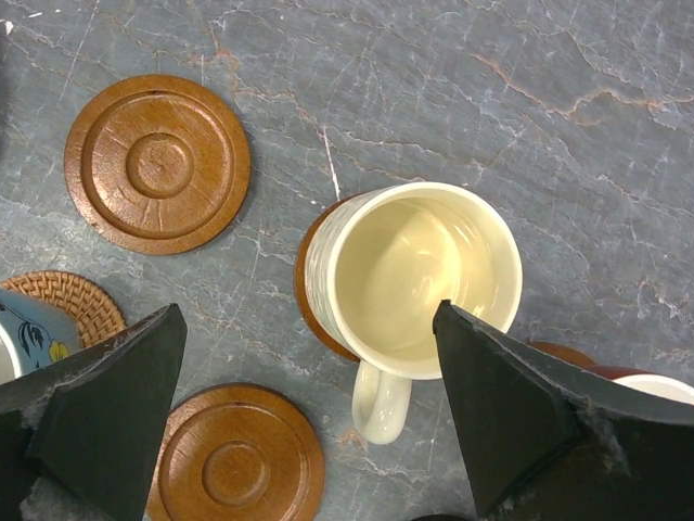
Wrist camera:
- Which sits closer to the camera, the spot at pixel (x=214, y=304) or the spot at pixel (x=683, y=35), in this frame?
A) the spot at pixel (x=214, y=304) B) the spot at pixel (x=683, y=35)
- A
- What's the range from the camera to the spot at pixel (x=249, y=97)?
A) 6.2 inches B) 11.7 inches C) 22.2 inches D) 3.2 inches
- B
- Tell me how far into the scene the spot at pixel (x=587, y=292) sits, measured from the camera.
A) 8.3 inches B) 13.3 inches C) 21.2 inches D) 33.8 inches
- B
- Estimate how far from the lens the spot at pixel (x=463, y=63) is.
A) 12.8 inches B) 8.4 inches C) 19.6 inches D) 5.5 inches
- A
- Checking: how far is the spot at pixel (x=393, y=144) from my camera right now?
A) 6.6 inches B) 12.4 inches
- B
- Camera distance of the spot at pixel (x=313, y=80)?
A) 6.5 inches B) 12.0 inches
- B
